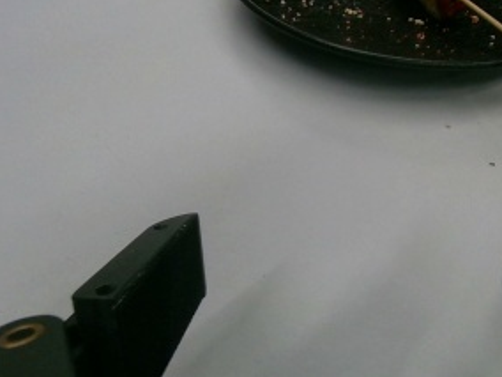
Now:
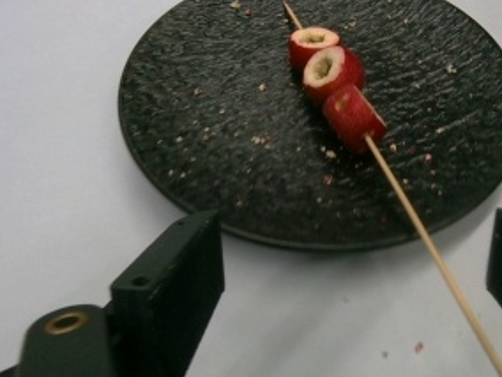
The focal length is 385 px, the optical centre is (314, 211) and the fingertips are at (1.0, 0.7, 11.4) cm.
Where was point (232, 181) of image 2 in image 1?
[335, 30]
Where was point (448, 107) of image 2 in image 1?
out of view
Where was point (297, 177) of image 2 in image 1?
[390, 34]
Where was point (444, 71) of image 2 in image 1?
out of view
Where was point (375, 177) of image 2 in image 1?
[462, 37]
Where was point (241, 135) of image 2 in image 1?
[334, 8]
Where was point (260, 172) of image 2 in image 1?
[357, 29]
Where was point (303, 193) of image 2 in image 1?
[400, 43]
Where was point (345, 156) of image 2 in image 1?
[432, 24]
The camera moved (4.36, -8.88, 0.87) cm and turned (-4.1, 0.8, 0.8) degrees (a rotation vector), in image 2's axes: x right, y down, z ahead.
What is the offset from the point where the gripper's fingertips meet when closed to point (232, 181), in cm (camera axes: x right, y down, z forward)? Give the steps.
Same point in image 1: (335, 30)
Lens distortion: small
Without the rotation = (335, 30) rotated by (4.1, -0.8, -0.8) degrees = (327, -5)
Parallax in y = -5 - 181 = -186 px
Pixels from centre = -5 - 211 = -216 px
Depth = (focal length * move down - pixels from centre * move ahead) / parallax = (385 * (-8.88) - (-216) * 0.87) / (-186) = (-3418.8 - (-187.92)) / (-186) = -3230.88 / (-186) = 17.4 cm
Right of the camera = (x - centre x) * depth / focal length = (232 - 314) * 17.4 / 385 = -3.7 cm
Down from the camera = (y - centre y) * depth / focal length = (181 - 211) * 17.4 / 385 = -1.4 cm
Offset = (right, down, depth) - fingertips = (-3.7, -1.4, 17.4) - (1.0, 0.7, 11.4) = (-4.7, -2.1, 6.0) cm
Is that point where the fingertips would close? no
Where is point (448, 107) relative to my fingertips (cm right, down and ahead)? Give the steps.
Same point in image 1: out of view, so can't triangulate
Depth ≈ 20.7 cm
Right of the camera = (x - centre x) * depth / focal length = (448 - 314) * 20.7 / 385 = 7.2 cm
Down from the camera = (y - centre y) * depth / focal length = (107 - 211) * 20.7 / 385 = -5.6 cm
Offset = (right, down, depth) - fingertips = (7.2, -5.6, 20.7) - (1.0, 0.7, 11.4) = (6.2, -6.3, 9.3) cm
Is that point where the fingertips would close? no
